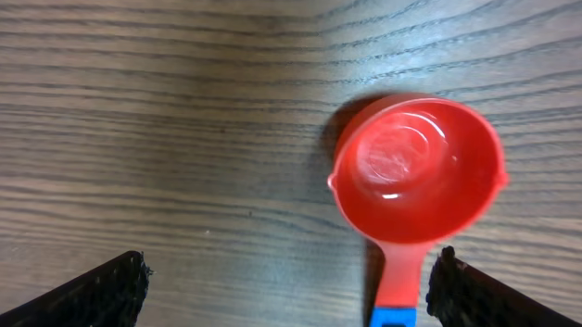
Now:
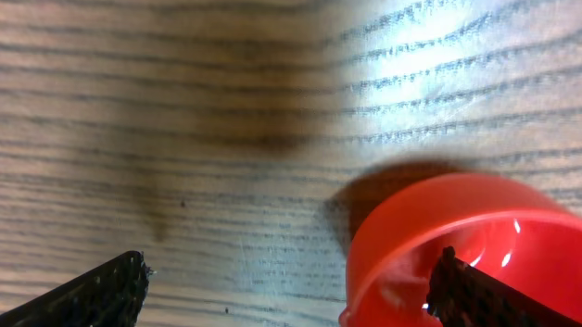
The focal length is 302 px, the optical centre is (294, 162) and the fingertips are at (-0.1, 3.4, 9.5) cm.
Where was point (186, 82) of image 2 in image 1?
[229, 44]
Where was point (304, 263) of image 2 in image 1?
[305, 174]
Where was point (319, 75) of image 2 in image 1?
[315, 39]
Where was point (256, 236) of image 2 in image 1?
[272, 154]
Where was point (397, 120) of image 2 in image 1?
[366, 69]
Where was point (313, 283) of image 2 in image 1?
[312, 190]
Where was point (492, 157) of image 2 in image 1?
[430, 93]
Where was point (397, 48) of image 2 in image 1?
[365, 20]
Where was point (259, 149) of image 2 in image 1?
[276, 90]
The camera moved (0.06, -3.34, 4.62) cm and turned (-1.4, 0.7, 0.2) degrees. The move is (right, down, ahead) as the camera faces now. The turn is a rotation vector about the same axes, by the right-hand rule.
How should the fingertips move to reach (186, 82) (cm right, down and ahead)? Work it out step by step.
In image 1: (229, 44)
Lens distortion: small
Without the rotation = (229, 44) rotated by (1.4, -0.7, -0.2) degrees = (224, 35)
Shift in y = 35 - 82 = -47 px
Pixels from centre = 35 - 162 = -127 px
Depth = (focal length × move down - pixels from centre × move ahead) / shift = (302 × (-3.34) - (-127) × 4.62) / (-47) = (-1008.68 - (-586.74)) / (-47) = -421.94 / (-47) = 9.0 cm
Right of the camera = (x - centre x) × depth / focal length = (186 - 294) × 9.0 / 302 = -3.2 cm
Down from the camera = (y - centre y) × depth / focal length = (82 - 162) × 9.0 / 302 = -2.4 cm
From the fingertips = (right, down, depth) - fingertips = (-3.2, -2.4, 9.0) - (-0.1, 3.4, 9.5) = (-3.1, -5.8, -0.5) cm
If I closed now, would that point be between the fingertips? no
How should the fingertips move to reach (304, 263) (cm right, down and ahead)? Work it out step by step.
In image 1: (305, 174)
Lens distortion: small
Without the rotation = (305, 174) rotated by (1.4, -0.7, -0.2) degrees = (301, 167)
Shift in y = 167 - 263 = -96 px
Pixels from centre = 167 - 162 = 5 px
Depth = (focal length × move down - pixels from centre × move ahead) / shift = (302 × (-3.34) - 5 × 4.62) / (-96) = (-1008.68 - 23.1) / (-96) = -1031.78 / (-96) = 10.7 cm
Right of the camera = (x - centre x) × depth / focal length = (304 - 294) × 10.7 / 302 = 0.4 cm
Down from the camera = (y - centre y) × depth / focal length = (263 - 162) × 10.7 / 302 = 3.6 cm
From the fingertips = (right, down, depth) - fingertips = (0.4, 3.6, 10.7) - (-0.1, 3.4, 9.5) = (0.5, 0.2, 1.2) cm
If I closed now, would that point be between the fingertips? maybe
